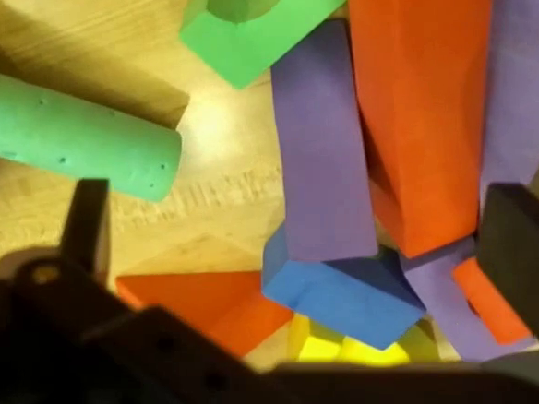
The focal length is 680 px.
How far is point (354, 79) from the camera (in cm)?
29.1
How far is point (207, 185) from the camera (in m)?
0.360
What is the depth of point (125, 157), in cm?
31.2
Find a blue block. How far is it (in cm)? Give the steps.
Position in the image: (346, 292)
Opposite edges: (265, 248), (423, 316)
Size in pixels = √((423 − 265)² + (316 − 248)²) = 172 px
Physical size ≈ 8.3 cm
Depth = focal length × physical size ÷ size in pixels = 680 × 8.3 ÷ 172 = 32.8 cm
